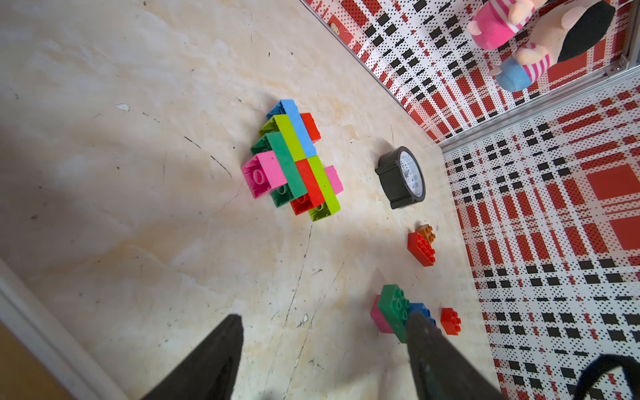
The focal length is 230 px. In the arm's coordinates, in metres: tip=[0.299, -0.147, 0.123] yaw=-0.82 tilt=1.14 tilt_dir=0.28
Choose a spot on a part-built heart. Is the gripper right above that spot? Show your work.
Part-built heart: pixel (294, 158)
Spot straight below the gripper: (217, 323)
Offset right in the image ≈ 0.034 m
Offset up in the image ≈ 0.138 m
Image right, in the arm's axes = (cos(yaw), sin(yaw)) = (cos(-0.82), sin(-0.82)) = (0.682, -0.731)
Image up, in the arm's axes = (-sin(yaw), cos(yaw)) = (0.731, 0.682)
Move = offset right × image right + offset up × image up = 0.034 × (0.682, -0.731) + 0.138 × (0.731, 0.682) = (0.124, 0.069) m
Goal = tip + move = (0.299, -0.147) + (0.124, 0.069) = (0.423, -0.078) m
Distance to move = √(0.124² + 0.069²) = 0.142 m
Lined up (within 0.02 m)? 0.142 ≥ 0.02, so no
